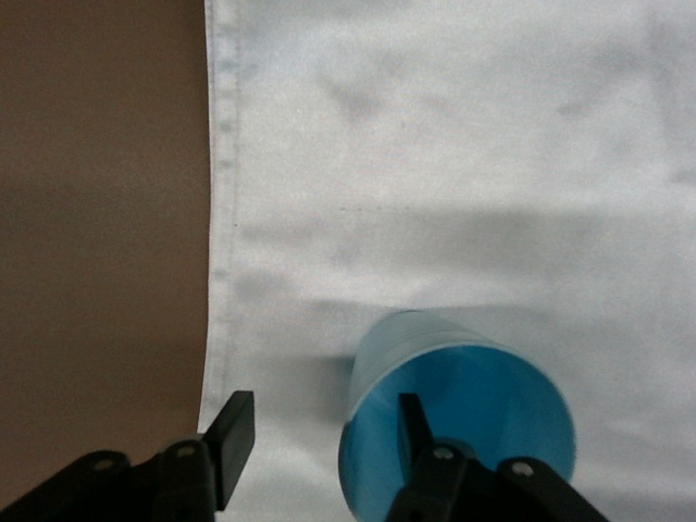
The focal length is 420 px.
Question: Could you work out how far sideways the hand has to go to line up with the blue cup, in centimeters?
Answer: right by 7.1

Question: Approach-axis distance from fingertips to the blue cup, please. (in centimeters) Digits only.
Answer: 2.5

